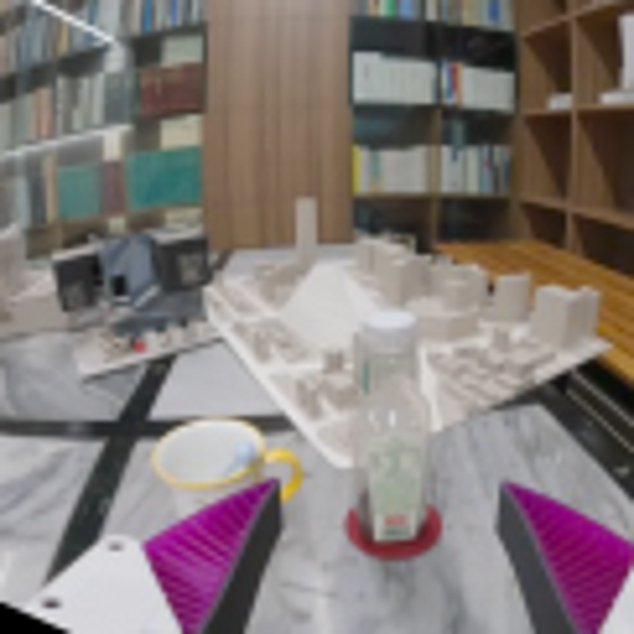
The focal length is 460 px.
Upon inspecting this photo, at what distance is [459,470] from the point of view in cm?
46.1

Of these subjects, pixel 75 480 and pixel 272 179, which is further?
pixel 272 179

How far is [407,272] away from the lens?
932 mm

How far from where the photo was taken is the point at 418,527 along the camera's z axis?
354 millimetres

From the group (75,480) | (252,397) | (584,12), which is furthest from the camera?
(584,12)

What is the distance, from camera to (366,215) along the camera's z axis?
8.801 ft

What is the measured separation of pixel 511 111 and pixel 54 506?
2652 millimetres

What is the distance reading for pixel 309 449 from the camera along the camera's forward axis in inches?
20.52

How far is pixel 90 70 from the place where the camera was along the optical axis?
2077 mm

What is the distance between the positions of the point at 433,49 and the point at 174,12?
1.611 meters

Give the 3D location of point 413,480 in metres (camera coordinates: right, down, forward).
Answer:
(0.072, 0.128, 0.333)

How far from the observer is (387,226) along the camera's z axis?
8.895 feet

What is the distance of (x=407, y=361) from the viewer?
31.3 centimetres

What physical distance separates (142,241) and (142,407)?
31.1 cm

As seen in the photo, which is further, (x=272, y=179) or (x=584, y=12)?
(x=272, y=179)

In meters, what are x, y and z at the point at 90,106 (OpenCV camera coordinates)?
(-1.292, -1.127, 2.066)

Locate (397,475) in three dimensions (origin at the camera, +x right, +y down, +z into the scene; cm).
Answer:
(5.9, 12.2, 33.0)

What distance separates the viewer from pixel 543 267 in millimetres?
1555

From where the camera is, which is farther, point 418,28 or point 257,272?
point 418,28

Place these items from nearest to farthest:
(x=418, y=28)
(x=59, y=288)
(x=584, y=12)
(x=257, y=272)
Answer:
1. (x=59, y=288)
2. (x=257, y=272)
3. (x=584, y=12)
4. (x=418, y=28)

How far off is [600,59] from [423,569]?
89.25 inches

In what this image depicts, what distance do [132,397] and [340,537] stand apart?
41.1 cm

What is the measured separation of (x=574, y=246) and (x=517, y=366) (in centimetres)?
166.1
